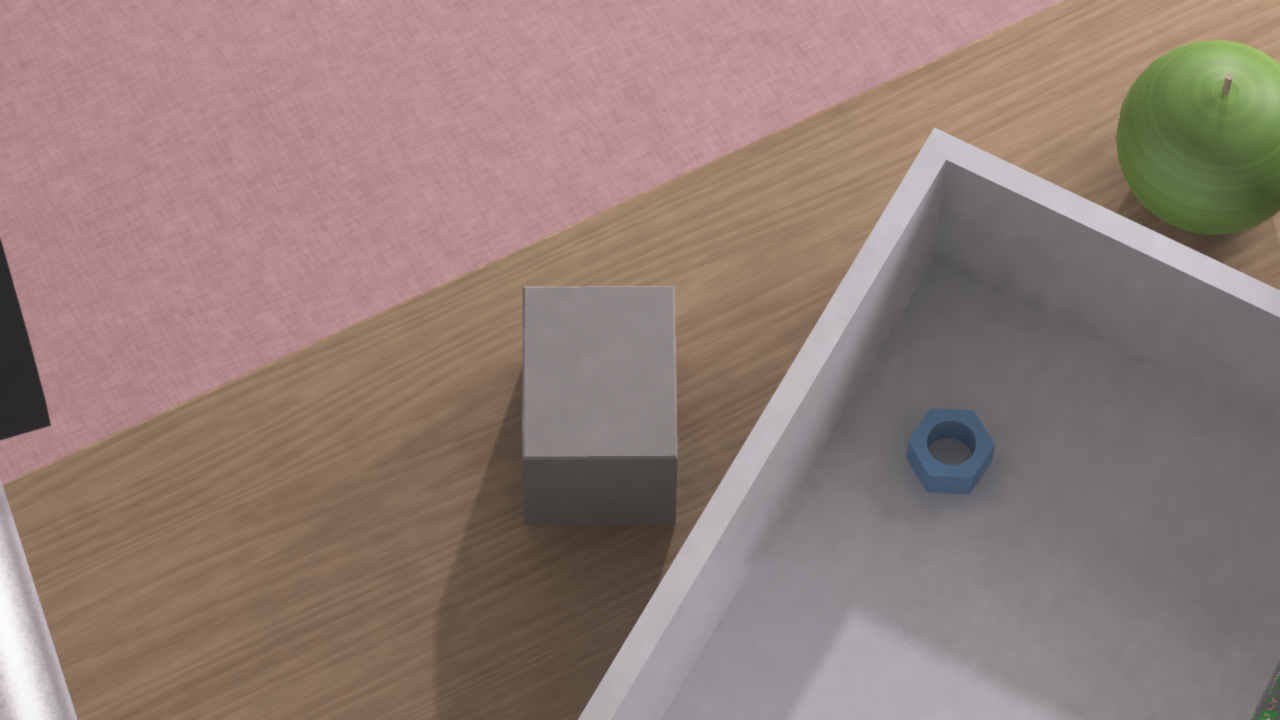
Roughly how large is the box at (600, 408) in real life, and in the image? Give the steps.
Actual span: about 8.2 cm
Edge pixels: (600, 286), (600, 524)
Apparent span = 524 - 286 = 238 px
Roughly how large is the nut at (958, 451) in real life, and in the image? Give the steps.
Actual span: about 2.9 cm
Edge pixels: (907, 449), (992, 453)
Apparent span = sqrt((992 - 907)^2 + (453 - 449)^2) = 85 px
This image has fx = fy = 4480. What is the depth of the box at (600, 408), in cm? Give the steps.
Distance = focal length * actual span / apparent span = 4480 * 8.2 / 238 = 154.4 cm
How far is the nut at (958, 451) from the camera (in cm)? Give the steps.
Distance = focal length * actual span / apparent span = 4480 * 2.9 / 85 = 152.8 cm
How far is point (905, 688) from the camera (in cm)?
150.0
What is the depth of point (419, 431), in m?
1.546
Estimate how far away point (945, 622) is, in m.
1.511
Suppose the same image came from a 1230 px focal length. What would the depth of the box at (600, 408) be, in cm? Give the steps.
Distance = focal length * actual span / apparent span = 1230 * 8.2 / 238 = 42.4 cm
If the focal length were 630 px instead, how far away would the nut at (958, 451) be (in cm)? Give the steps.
Distance = focal length * actual span / apparent span = 630 * 2.9 / 85 = 21.5 cm
